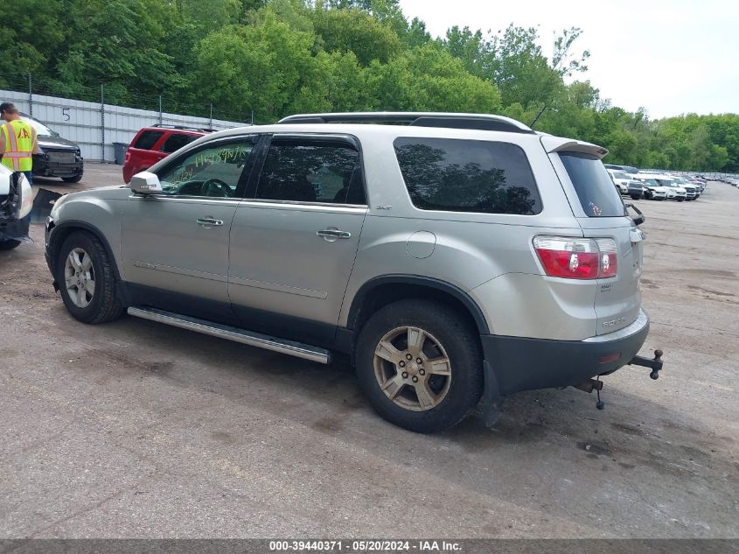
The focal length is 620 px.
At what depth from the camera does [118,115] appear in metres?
27.0

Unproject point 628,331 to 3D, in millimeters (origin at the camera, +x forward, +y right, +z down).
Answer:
(3807, 1602, 335)

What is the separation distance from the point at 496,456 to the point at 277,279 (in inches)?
74.6

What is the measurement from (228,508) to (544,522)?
156cm

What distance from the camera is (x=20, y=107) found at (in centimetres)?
2338

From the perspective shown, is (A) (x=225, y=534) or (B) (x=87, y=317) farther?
(B) (x=87, y=317)

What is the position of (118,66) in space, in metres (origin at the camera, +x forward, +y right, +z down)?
(31.36, -12.79, -10.74)

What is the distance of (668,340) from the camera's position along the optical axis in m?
6.62

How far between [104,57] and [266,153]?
31.4 metres

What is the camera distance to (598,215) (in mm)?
3727

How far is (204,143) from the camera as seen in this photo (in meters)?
4.96

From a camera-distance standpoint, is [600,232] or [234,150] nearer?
[600,232]

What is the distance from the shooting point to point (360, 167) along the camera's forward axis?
4176mm

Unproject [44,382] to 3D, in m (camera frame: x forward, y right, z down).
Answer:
(4.27, -2.26, 0.73)

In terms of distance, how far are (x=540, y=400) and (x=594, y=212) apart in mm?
1660

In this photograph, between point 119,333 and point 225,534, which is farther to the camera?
point 119,333

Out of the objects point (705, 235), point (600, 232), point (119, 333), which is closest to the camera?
point (600, 232)

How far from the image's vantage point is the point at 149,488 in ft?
10.2

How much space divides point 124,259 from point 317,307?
6.59 ft

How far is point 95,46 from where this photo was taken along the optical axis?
31.4 meters

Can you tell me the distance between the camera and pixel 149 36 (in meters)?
33.9

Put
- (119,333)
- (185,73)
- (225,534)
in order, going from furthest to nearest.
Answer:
(185,73), (119,333), (225,534)

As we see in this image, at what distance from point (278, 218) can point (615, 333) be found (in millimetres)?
2357
